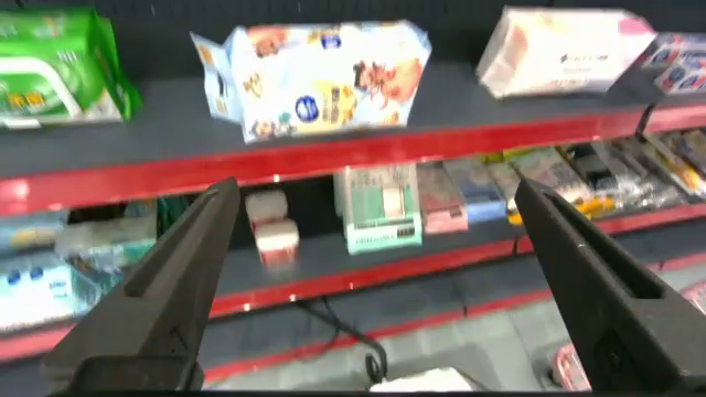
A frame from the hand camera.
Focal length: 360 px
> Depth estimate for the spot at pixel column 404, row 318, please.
Maybe 1102 mm.
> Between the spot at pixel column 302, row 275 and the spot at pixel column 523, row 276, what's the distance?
Looks like 877 mm.
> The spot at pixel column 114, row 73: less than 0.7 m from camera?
Yes.
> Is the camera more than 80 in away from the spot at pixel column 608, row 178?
No.
